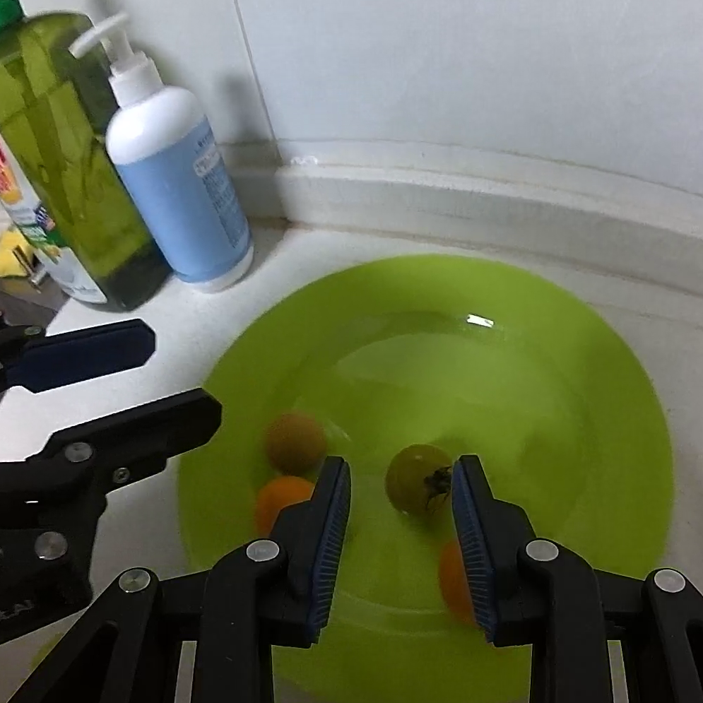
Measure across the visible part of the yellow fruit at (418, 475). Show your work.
Actual size ≈ 2.7 cm
Endpoints: (418, 444), (418, 514)
Size in pixels = 514 - 444 = 70 px
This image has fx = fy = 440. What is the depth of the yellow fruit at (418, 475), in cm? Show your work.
Depth = focal length · actual size / size in pixels = 440 · 2.7 / 70 = 17.0 cm
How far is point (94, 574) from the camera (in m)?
0.164
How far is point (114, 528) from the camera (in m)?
0.180
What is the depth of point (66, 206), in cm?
19.4
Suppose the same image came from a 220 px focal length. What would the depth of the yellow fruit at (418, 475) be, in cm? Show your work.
Depth = focal length · actual size / size in pixels = 220 · 2.7 / 70 = 8.5 cm
